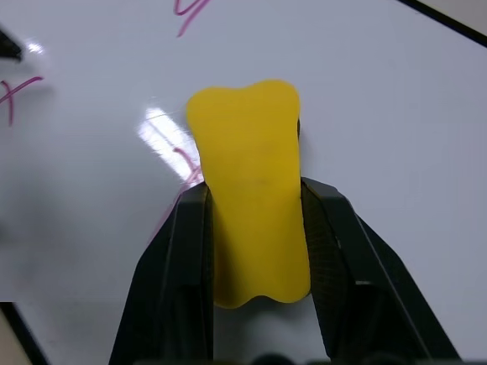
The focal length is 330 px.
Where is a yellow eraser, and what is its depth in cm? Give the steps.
Location: (244, 127)
Endpoints: (241, 88), (261, 295)
Apparent span = sqrt((261 - 241)^2 + (295 - 88)^2) = 208 px
True span ≈ 6.1 cm
Distance from the camera = focal length * true span / apparent span = 330 * 6.1 / 208 = 9.7 cm
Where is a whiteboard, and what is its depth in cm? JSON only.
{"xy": [70, 188], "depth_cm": 12.0}
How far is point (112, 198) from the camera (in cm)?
11.8
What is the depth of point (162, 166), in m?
0.12
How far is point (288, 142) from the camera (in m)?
0.10
